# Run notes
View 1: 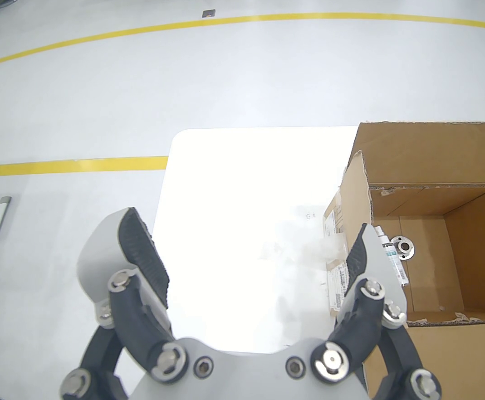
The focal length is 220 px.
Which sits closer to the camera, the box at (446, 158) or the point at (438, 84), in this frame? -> The box at (446, 158).
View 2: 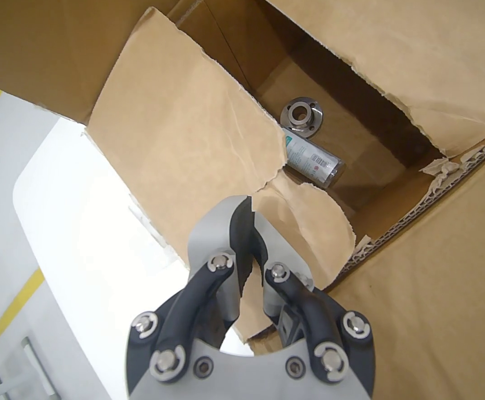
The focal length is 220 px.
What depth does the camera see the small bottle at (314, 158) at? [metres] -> 0.25 meters.
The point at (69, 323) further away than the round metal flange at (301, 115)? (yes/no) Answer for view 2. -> Yes.
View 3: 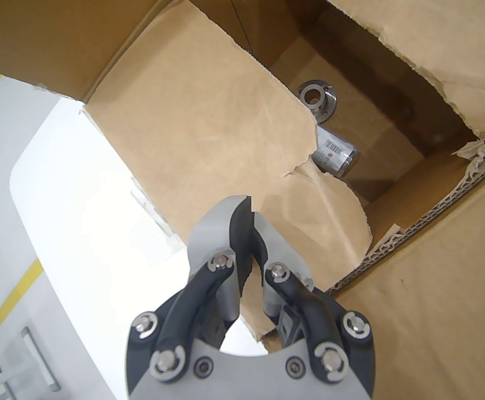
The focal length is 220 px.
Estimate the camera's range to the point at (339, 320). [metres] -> 0.07 meters.
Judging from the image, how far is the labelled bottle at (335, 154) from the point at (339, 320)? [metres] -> 0.20 meters.
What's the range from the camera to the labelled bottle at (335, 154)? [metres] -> 0.23 meters.
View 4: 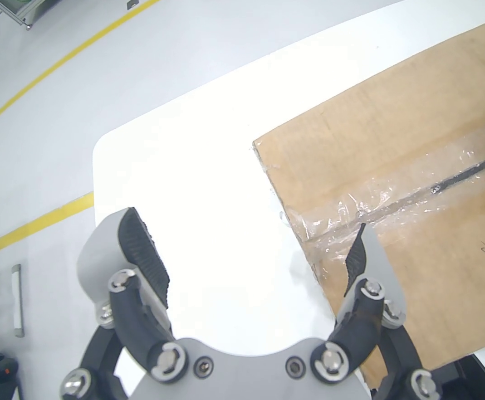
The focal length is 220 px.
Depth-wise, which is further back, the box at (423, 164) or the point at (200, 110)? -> The point at (200, 110).
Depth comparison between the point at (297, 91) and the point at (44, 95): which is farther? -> The point at (44, 95).
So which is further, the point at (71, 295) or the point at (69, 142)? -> The point at (69, 142).
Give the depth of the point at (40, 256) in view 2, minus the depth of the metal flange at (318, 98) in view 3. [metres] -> 0.18 meters.
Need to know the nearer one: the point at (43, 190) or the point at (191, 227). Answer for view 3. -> The point at (191, 227).
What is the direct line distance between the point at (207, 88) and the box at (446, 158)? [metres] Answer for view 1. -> 1.60 meters.
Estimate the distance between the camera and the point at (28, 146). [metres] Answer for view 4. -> 1.74 meters.
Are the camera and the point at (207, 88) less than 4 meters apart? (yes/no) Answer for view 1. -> Yes.
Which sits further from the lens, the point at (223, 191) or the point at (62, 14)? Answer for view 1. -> The point at (62, 14).
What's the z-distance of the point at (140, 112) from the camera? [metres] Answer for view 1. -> 1.60 meters.
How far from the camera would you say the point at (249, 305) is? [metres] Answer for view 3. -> 0.14 meters.
